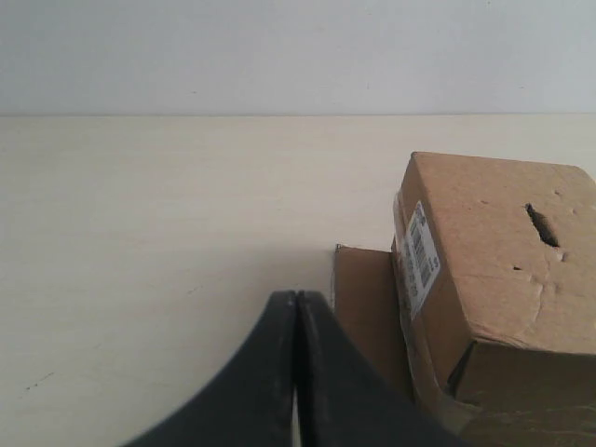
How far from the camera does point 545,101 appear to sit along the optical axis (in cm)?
72.2

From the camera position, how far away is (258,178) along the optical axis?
524 millimetres

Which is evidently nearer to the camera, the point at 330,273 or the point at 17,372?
the point at 17,372

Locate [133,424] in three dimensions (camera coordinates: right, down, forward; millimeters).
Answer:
(-98, 134, 280)

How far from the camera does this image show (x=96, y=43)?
0.580m

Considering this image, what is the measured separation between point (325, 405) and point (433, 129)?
63.4 cm

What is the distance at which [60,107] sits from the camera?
2.040ft

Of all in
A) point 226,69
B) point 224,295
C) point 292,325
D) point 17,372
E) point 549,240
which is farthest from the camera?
point 226,69

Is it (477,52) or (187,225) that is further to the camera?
(477,52)

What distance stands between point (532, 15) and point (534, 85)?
0.358 ft

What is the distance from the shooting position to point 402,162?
0.574m

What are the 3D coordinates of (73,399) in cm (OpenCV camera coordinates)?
(-14.0, 12.3, 29.1)

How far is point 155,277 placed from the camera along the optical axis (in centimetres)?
38.3

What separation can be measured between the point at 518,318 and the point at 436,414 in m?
0.074

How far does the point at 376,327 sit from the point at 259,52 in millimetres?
417

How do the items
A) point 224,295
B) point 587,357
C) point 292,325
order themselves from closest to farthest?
point 292,325, point 587,357, point 224,295

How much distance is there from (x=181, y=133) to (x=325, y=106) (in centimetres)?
21.3

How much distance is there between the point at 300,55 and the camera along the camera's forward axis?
626 millimetres

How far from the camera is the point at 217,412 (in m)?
0.066

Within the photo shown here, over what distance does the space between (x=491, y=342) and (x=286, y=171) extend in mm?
357

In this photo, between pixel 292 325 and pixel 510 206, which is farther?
pixel 510 206

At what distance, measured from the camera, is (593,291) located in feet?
0.796

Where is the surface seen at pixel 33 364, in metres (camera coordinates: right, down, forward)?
(-0.176, 0.108, 0.310)
